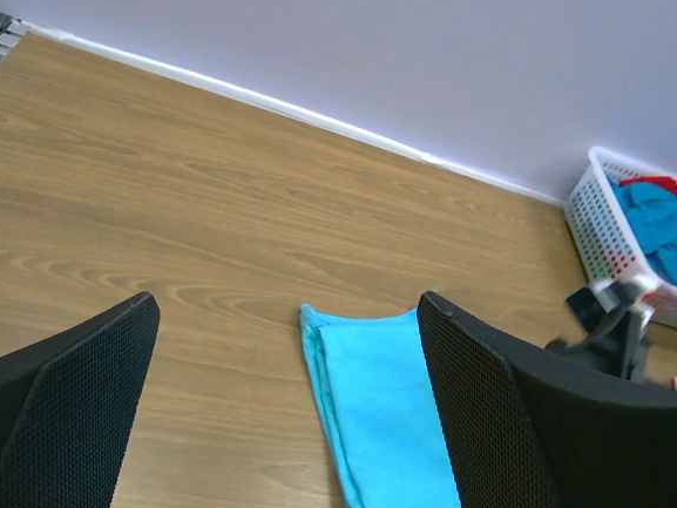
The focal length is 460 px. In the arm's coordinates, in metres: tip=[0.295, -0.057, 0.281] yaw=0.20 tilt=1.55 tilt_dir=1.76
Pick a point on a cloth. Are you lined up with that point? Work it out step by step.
Cloth: at (365, 363)
Spot straight below the gripper: (176, 476)
Error right in the picture ~ 0.156 m
Error up in the picture ~ 0.104 m
Picture right, in the arm's axes = (cos(yaw), sin(yaw)) = (cos(0.20), sin(0.20)) = (0.980, 0.199)
Picture up, in the arm's axes = (-sin(yaw), cos(yaw)) = (-0.199, 0.980)
Move = error right * picture right + error up * picture up = 0.156 * (0.980, 0.199) + 0.104 * (-0.199, 0.980) = (0.132, 0.133) m
Target = tip + move = (0.295, -0.057) + (0.132, 0.133) = (0.427, 0.076) m
Length of the move = sqrt(0.132**2 + 0.133**2) = 0.187 m
Lined up (within 0.02 m)? 0.187 >= 0.02, so no
